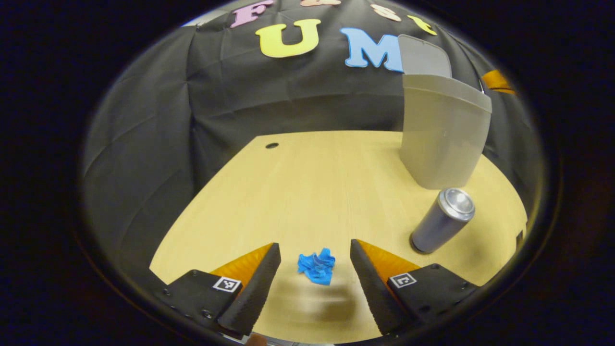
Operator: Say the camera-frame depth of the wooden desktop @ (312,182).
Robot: ~367 millimeters
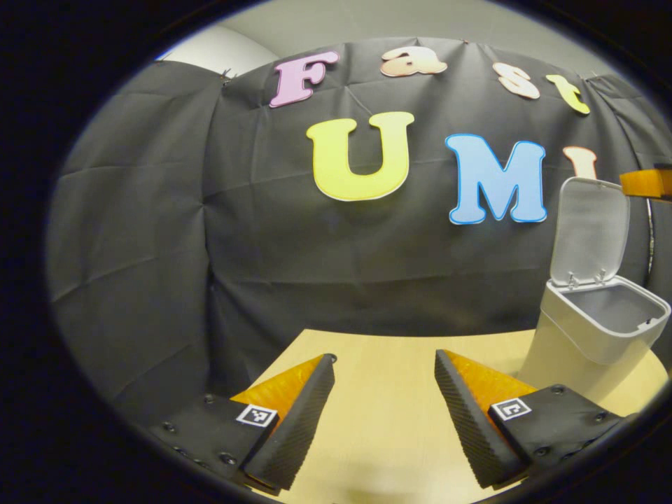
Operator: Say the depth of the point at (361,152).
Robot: ~621 millimeters
